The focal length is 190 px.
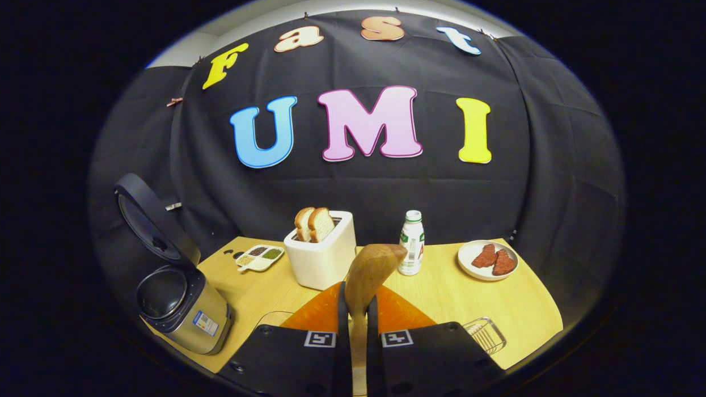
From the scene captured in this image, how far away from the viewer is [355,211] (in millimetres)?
729

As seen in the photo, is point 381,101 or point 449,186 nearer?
point 381,101

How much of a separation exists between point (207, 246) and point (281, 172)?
65.9cm

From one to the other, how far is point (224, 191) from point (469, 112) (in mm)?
1139

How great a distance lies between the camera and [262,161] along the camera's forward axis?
27.03 inches

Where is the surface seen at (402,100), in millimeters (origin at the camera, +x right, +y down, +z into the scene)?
(188, -426, 585)

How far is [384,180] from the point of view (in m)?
0.683

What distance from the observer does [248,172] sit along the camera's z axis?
2.343 ft

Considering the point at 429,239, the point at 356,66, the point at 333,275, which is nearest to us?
the point at 333,275

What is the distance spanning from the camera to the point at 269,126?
645 mm

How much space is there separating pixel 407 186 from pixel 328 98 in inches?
19.65

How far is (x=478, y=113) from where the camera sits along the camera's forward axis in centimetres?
54.9

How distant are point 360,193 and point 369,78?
53.5 cm

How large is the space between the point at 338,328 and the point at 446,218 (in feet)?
2.442

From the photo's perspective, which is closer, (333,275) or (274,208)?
(333,275)

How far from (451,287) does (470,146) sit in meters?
0.595

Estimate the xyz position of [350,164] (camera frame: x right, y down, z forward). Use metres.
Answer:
(-0.011, -0.145, 0.678)

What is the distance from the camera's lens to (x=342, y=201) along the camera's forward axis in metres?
0.722

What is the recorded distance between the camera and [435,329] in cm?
5.9

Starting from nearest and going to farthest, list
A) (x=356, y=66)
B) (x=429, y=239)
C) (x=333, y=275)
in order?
(x=333, y=275)
(x=356, y=66)
(x=429, y=239)

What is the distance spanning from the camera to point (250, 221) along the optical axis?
745 mm

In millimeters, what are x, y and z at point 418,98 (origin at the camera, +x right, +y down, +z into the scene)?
(252, -443, 574)
